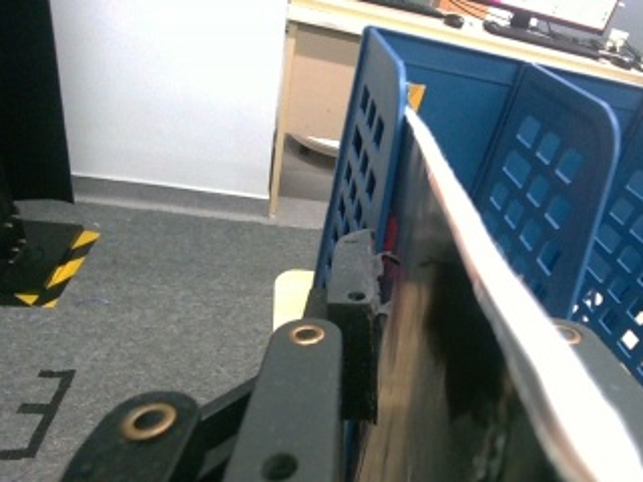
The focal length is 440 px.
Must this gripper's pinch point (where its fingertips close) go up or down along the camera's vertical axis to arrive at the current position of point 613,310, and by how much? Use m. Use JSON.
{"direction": "down", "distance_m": 0.033}

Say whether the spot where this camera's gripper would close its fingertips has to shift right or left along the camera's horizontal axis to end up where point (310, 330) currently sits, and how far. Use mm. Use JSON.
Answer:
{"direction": "left", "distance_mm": 23}

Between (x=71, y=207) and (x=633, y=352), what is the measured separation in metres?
1.60

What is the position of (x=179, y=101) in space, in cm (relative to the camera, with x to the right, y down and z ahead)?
(-42.6, -42.4, 137.0)

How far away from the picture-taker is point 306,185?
1.86 meters

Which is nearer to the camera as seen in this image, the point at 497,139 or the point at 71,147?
the point at 497,139

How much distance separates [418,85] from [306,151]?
74.91 inches

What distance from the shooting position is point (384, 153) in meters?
0.15

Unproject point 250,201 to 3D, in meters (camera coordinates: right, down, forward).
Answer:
(-0.249, -0.139, 1.589)

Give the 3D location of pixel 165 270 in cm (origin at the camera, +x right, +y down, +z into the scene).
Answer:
(-45.0, 8.5, 132.1)

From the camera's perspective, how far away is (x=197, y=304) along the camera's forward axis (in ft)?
4.03

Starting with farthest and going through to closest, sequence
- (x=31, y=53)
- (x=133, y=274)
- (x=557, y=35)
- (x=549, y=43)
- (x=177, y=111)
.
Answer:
(x=557, y=35) → (x=549, y=43) → (x=177, y=111) → (x=133, y=274) → (x=31, y=53)

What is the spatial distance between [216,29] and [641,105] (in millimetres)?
1244

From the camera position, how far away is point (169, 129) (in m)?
1.42

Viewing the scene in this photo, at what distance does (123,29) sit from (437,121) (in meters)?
1.30

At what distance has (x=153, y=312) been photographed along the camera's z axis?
3.886 ft

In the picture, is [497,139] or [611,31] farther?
[611,31]

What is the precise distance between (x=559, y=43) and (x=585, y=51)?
0.326ft

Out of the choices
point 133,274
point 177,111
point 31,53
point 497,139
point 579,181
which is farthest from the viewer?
point 177,111

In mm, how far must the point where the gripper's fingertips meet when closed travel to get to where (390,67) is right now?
78

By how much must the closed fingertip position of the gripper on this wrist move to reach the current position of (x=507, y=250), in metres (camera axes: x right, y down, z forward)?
(0.072, -0.003, 0.099)

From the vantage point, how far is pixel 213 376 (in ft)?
3.46

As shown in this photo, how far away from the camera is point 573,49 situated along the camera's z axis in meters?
1.51

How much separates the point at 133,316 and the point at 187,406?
3.952 feet

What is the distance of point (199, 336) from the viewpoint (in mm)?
1141

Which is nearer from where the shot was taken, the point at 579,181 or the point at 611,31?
the point at 579,181

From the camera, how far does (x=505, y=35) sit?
1.49 meters
